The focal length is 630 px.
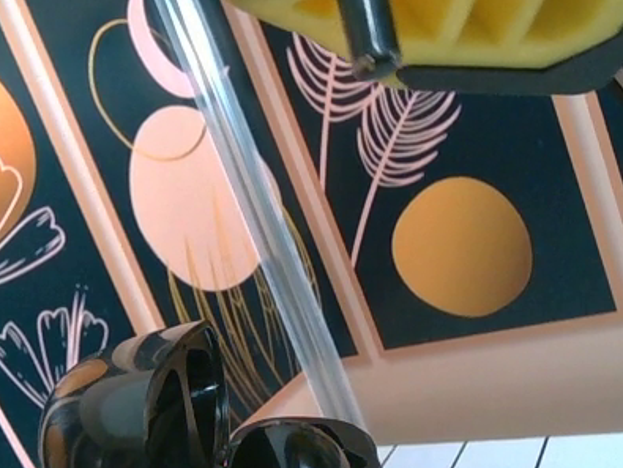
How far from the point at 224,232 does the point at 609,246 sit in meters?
0.475

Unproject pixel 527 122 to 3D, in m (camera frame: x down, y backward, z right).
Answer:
(-0.123, -0.709, 0.239)

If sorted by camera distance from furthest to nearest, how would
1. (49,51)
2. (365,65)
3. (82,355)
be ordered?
1. (49,51)
2. (82,355)
3. (365,65)

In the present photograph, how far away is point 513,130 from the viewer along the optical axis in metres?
0.707

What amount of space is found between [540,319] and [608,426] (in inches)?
5.98

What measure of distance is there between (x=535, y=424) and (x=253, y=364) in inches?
14.77

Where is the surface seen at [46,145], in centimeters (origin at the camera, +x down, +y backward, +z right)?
(-9.3, -66.2, -28.2)

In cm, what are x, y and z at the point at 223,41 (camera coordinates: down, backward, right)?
(-26.0, -86.8, -12.1)

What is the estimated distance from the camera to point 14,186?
2.029ft

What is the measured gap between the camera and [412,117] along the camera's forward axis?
0.771 metres

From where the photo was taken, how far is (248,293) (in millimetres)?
862

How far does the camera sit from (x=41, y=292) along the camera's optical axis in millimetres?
610

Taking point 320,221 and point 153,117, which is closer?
point 153,117

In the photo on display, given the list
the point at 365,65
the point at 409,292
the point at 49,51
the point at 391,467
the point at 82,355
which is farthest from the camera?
the point at 409,292

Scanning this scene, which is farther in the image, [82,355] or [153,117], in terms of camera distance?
[153,117]

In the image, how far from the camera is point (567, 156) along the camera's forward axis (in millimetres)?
698

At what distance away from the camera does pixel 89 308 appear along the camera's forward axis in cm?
65.0

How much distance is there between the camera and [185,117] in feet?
2.785

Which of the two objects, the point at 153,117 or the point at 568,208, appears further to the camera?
the point at 153,117

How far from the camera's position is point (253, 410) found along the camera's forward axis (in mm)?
825

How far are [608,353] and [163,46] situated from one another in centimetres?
68.2

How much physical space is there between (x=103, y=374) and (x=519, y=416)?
2.658 feet

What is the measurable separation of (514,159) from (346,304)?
0.309 meters
